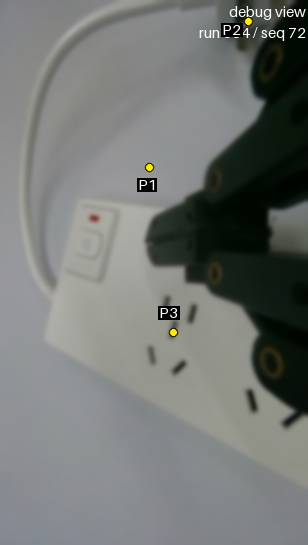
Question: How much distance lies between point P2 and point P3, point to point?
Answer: 0.130 m.

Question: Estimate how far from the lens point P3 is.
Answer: 0.118 m.

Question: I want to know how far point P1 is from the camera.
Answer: 0.161 m.

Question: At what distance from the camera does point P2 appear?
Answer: 0.111 m.

